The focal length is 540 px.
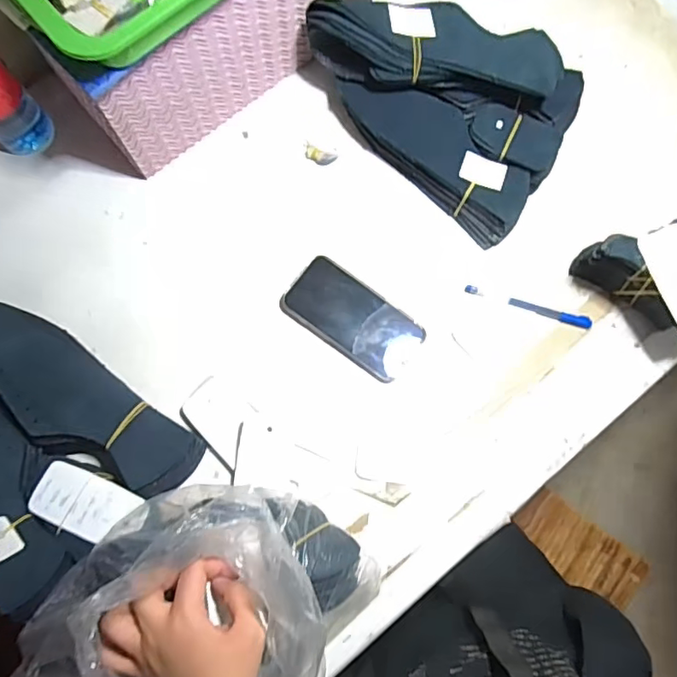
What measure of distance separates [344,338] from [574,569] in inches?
22.49

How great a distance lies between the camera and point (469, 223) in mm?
606

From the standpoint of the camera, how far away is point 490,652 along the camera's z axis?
0.440 meters

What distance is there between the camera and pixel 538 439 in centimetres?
56.4

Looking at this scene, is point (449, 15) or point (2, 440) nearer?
point (2, 440)

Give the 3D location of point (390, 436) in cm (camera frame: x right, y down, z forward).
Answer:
(5.6, 10.6, 56.2)

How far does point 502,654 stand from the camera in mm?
436

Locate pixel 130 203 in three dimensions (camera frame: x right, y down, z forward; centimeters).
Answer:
(-23.2, -14.8, 61.7)

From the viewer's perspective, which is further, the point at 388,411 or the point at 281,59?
the point at 281,59

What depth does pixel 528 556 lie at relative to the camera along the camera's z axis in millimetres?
627

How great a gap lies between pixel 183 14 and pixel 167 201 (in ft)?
0.687

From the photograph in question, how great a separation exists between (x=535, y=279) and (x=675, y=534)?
1.155m

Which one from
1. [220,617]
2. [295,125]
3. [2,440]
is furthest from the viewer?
[295,125]

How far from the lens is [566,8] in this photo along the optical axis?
690 mm

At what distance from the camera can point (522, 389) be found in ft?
1.887

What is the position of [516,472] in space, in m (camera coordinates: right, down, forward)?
(0.190, 0.144, 0.557)

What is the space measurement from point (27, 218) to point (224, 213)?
21.3cm

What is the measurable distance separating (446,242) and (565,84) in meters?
0.207

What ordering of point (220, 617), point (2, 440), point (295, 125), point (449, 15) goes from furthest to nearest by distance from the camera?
1. point (295, 125)
2. point (449, 15)
3. point (2, 440)
4. point (220, 617)

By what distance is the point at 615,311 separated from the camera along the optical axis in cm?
60.4

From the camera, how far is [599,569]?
2.655 feet

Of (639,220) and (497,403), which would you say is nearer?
(497,403)

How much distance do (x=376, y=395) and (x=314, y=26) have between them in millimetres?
382
